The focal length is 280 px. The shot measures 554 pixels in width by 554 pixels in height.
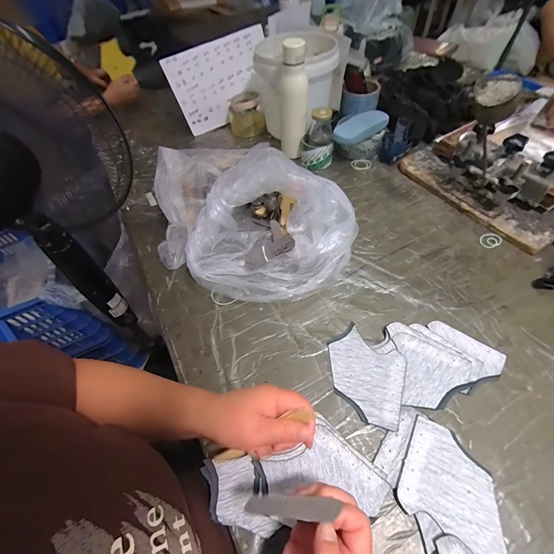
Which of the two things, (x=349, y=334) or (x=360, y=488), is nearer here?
(x=360, y=488)

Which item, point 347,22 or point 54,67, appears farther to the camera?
point 347,22

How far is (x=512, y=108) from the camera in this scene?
0.38 meters

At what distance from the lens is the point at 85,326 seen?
886 mm

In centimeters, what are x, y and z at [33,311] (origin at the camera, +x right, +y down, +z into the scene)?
(-67.5, 9.6, 76.5)

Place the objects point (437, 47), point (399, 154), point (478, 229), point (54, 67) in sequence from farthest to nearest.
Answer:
point (437, 47)
point (399, 154)
point (478, 229)
point (54, 67)

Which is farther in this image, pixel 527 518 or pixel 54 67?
pixel 54 67

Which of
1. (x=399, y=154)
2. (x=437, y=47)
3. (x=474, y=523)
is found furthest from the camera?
(x=437, y=47)

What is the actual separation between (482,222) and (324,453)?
0.53 metres

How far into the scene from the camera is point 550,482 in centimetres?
31.9

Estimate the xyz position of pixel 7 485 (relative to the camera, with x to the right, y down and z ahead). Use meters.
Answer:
(-0.168, 0.131, 0.173)

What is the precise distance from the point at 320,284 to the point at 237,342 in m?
0.17

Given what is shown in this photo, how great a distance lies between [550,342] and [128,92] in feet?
4.17

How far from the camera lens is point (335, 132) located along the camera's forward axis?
25.56 inches

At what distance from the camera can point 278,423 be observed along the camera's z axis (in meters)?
0.28

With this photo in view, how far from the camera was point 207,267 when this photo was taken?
20.79 inches

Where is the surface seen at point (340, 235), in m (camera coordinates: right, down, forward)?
(0.111, -0.073, 0.484)

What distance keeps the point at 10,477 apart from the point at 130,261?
551 millimetres

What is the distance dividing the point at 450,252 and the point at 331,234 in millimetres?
246

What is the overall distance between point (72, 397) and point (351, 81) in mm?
846

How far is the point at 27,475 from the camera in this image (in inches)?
7.25

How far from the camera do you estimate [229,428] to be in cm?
28.0

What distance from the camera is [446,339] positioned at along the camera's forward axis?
1.391ft
